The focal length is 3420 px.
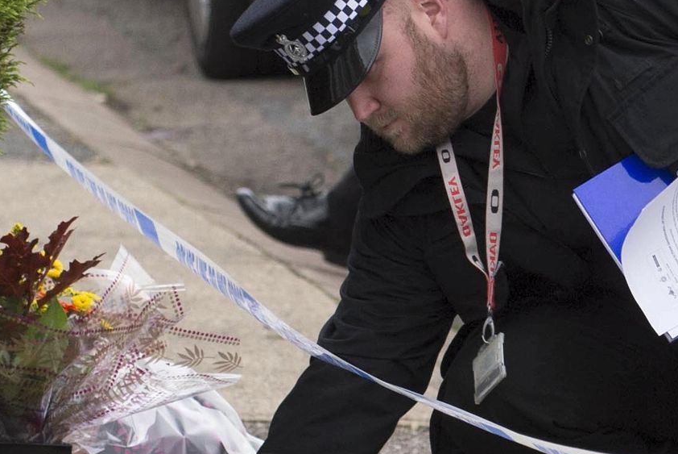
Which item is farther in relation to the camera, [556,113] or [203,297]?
[203,297]

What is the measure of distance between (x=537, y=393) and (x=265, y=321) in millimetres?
443

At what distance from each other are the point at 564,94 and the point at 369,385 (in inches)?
21.7

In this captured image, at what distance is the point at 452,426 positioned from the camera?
5.50 meters

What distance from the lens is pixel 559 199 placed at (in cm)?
524

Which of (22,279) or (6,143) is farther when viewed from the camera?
(6,143)

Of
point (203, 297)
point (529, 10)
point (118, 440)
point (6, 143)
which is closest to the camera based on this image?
point (529, 10)

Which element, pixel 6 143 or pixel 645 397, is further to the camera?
pixel 6 143

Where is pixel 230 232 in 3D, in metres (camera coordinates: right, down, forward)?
(-0.38, 0.02, 12.05)

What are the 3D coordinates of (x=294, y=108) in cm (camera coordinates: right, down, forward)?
(-20, -54, 1566)

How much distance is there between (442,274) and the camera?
5431mm

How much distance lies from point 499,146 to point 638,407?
21.8 inches

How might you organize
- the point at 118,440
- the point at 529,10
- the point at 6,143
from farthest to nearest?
the point at 6,143
the point at 118,440
the point at 529,10

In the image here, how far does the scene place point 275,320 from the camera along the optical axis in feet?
17.9

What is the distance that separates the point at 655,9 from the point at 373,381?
71 centimetres

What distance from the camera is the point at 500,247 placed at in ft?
17.6

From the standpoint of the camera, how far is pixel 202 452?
6.66 m

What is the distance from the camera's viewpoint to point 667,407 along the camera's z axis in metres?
5.43

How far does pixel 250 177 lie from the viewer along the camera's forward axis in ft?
46.6

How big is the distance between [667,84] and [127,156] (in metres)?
8.74

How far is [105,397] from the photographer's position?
5.87m

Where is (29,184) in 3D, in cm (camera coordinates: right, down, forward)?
(-113, -16, 1249)

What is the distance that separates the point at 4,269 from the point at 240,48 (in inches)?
394
